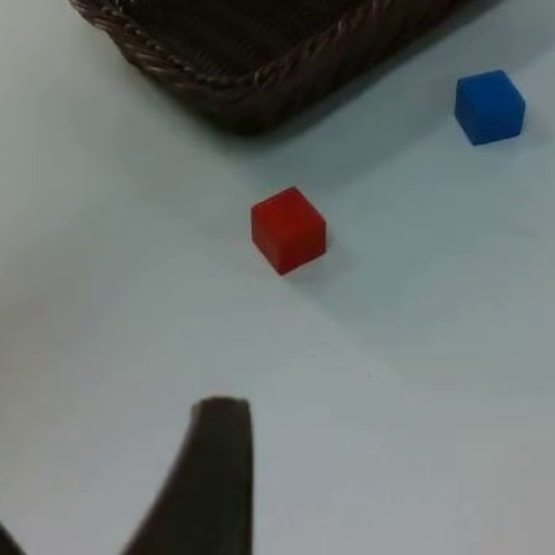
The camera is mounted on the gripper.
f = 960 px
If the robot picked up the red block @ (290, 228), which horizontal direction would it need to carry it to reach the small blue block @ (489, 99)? right
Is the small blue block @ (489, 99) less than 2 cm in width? no
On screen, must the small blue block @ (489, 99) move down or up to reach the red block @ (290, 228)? down
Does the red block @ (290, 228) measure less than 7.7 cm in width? yes
